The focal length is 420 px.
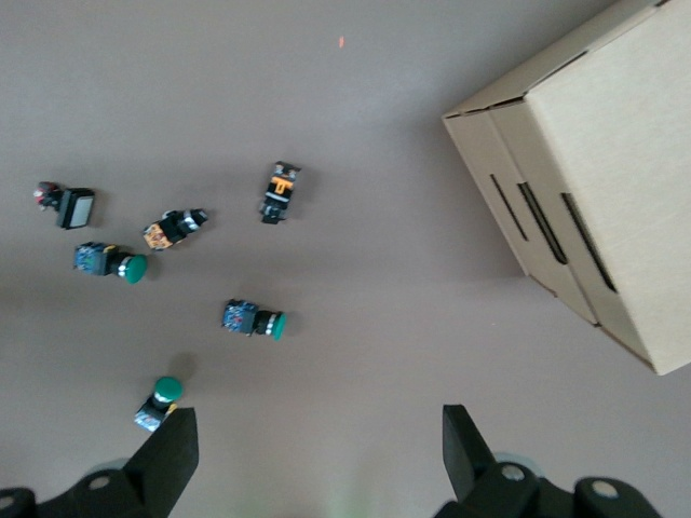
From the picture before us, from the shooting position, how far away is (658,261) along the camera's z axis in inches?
11.56

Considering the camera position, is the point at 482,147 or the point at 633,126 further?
the point at 482,147

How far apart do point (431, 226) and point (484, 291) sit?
0.391ft

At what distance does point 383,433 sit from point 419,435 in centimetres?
5.4

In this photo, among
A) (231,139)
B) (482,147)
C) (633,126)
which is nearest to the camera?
(633,126)

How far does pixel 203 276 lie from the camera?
56.1 centimetres

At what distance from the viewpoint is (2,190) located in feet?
1.734

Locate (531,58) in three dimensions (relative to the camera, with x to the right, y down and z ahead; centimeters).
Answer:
(20.5, -22.6, 46.2)

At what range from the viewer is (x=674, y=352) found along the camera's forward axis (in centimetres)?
31.4

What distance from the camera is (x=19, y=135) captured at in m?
0.510

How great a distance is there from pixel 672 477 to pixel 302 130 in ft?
2.523

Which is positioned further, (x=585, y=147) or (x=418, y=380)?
(x=418, y=380)

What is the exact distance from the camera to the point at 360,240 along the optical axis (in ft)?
1.798

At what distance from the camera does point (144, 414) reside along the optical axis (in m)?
0.588

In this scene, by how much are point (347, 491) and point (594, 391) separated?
40.8 cm

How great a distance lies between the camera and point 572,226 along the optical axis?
314 millimetres

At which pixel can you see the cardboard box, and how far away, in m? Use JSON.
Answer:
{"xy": [583, 183], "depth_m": 0.279}

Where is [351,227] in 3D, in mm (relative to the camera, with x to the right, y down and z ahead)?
(4, -44, 543)
